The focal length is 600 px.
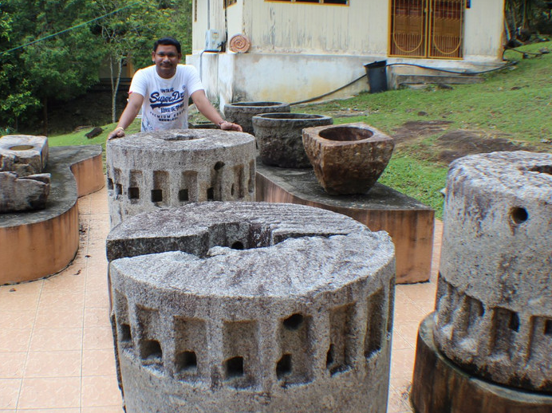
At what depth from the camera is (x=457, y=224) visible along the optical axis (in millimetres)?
2903

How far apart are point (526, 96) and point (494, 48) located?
3.74 metres

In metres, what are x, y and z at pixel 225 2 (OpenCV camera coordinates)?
(-1.06, -4.25, 12.48)

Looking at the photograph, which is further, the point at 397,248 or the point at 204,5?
the point at 204,5

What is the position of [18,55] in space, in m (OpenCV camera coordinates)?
(-8.80, -5.19, 19.88)

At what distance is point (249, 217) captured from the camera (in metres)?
2.68

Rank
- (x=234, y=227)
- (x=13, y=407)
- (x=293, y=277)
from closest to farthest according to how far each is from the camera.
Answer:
(x=293, y=277) < (x=234, y=227) < (x=13, y=407)

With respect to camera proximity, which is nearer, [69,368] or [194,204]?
[194,204]

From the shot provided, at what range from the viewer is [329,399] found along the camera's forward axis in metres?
2.13

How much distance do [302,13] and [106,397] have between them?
32.5 ft

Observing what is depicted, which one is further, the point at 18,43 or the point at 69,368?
the point at 18,43

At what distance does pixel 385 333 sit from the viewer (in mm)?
2306

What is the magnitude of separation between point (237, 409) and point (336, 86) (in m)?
10.8

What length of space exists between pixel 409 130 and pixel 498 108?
147 centimetres

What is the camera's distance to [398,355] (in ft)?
12.8

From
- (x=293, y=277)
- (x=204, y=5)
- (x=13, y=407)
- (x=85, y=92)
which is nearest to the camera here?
(x=293, y=277)

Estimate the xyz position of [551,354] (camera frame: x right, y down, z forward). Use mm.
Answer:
(1168, 631, 2721)

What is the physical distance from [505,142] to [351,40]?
5.28 m

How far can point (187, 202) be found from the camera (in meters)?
3.74

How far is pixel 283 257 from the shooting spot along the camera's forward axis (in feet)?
7.30

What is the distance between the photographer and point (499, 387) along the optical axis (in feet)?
9.31

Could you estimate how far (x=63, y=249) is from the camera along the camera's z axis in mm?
5142

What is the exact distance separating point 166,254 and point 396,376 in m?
1.95
